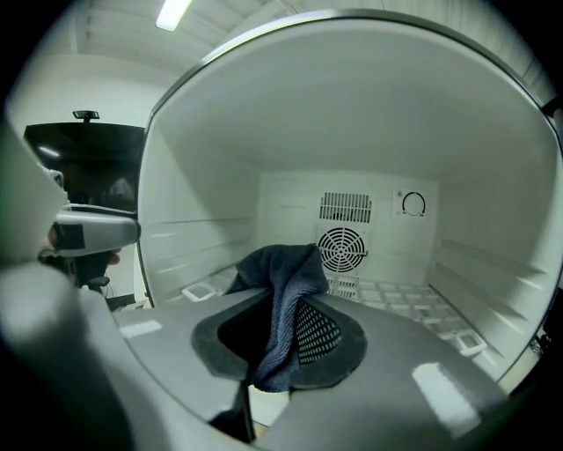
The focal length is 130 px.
**What's the depth of the round fan grille located at column 342, row 249 in this frame?**
214 millimeters

**What distance separates the dark blue cloth located at column 281, row 282 from the camera?**
100 millimeters

**The surface at column 202, row 144 vs the surface at column 315, row 319: how much deeper into the scene is the first?**
57 millimeters

**Judging from the image, how far is the round fan grille located at column 342, row 249 from the dark blue cloth located at column 281, row 282?**
152 millimeters

**does the surface at column 246, row 101 sit closer to the lens than the surface at column 202, row 273 does**
Yep

**Based on this photo, what's the distance between the surface at column 202, row 144 and the surface at column 241, row 210?**
126 millimeters

**Work out how far the surface at column 201, row 218 is from the camera's viewpoint.**
157 millimeters

**Could you estimate how far the surface at column 241, row 210 is from the camera?**
232 millimeters

